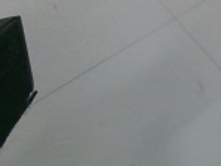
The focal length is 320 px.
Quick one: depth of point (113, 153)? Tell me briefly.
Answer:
Roughly 177mm.
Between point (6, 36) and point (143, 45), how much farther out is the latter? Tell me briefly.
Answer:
122mm behind.
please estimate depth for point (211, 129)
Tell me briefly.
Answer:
Maybe 182mm.
